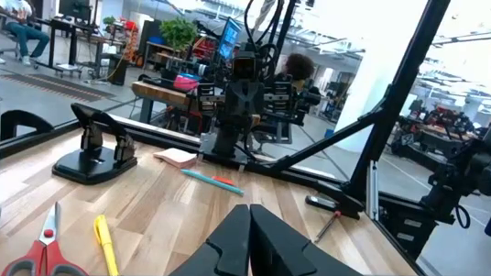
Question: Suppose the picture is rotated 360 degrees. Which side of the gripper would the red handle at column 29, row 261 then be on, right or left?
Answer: left

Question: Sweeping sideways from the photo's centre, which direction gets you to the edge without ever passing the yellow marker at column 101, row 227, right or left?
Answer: right

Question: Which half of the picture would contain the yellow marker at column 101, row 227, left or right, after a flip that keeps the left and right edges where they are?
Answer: left

